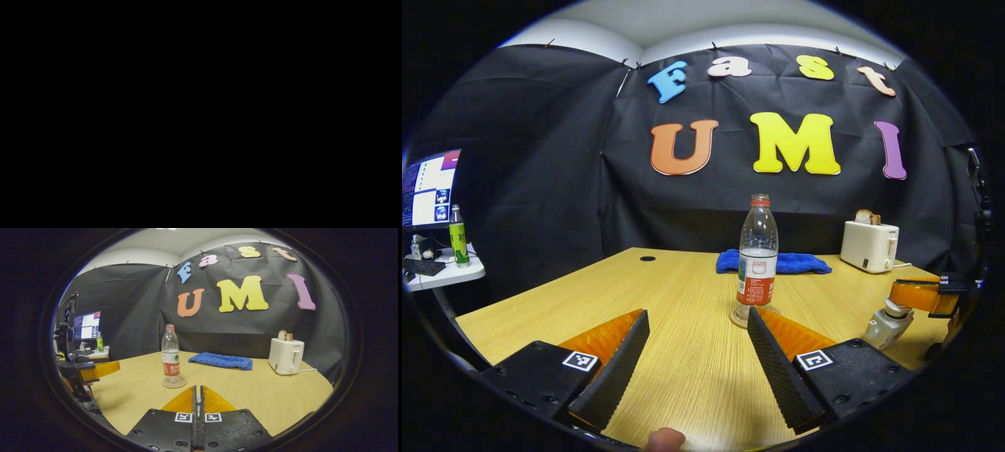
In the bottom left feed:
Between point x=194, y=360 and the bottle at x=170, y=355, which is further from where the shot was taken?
It would be point x=194, y=360.

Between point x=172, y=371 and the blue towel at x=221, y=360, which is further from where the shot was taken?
It would be the blue towel at x=221, y=360.

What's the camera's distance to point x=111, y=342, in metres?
Point x=111, y=342 sits about 0.912 m away.

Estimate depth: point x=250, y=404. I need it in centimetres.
Close to 21.1 cm.

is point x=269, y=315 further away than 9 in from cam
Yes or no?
Yes

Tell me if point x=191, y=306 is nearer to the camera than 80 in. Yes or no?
Yes

